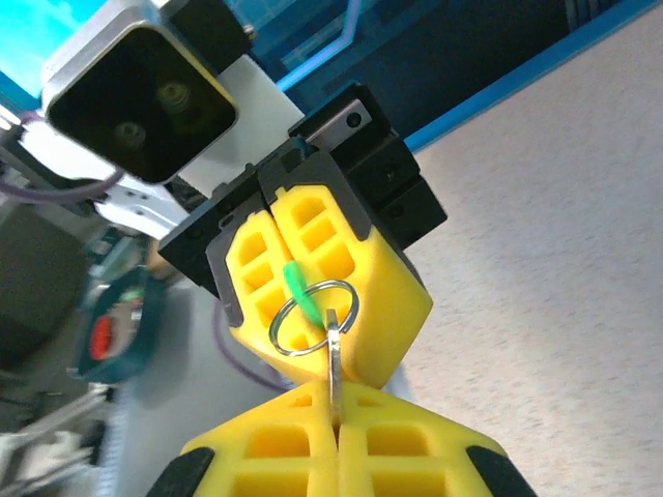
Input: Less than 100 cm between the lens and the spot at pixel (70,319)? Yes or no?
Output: no
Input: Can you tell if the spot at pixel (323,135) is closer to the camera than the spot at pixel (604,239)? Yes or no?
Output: yes
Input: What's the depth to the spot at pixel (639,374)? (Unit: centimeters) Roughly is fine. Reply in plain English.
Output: Its depth is about 36 cm.
